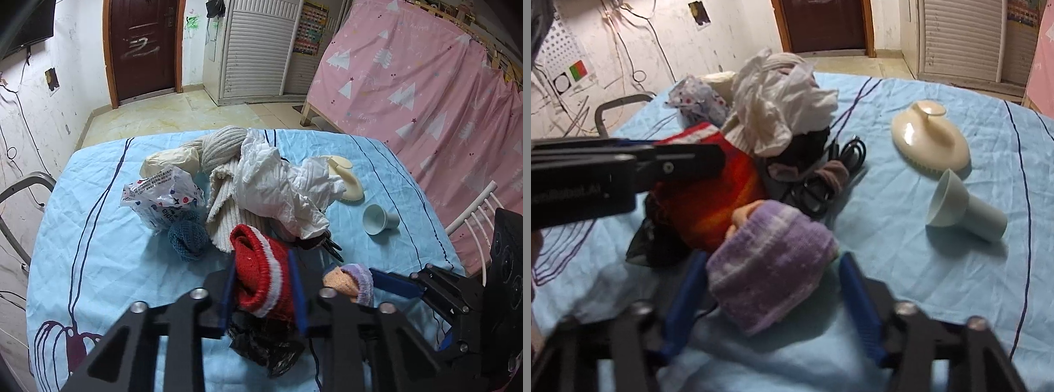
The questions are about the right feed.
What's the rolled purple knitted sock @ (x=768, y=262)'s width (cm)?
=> 5.4 centimeters
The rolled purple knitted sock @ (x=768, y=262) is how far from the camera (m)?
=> 0.101 meters
